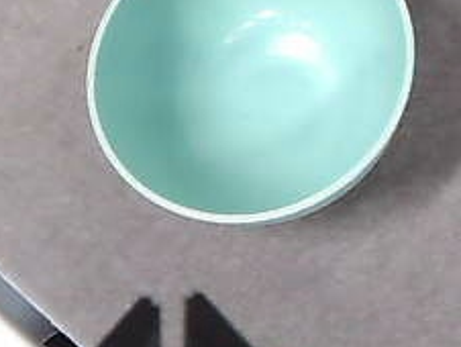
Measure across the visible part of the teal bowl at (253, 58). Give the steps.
Physical span ≈ 12.2 cm
Edges: (88, 69), (413, 69)
Apparent span = 413 − 88 = 325 px
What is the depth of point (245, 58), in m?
0.387
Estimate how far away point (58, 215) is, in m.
0.390
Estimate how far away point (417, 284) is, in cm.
33.6
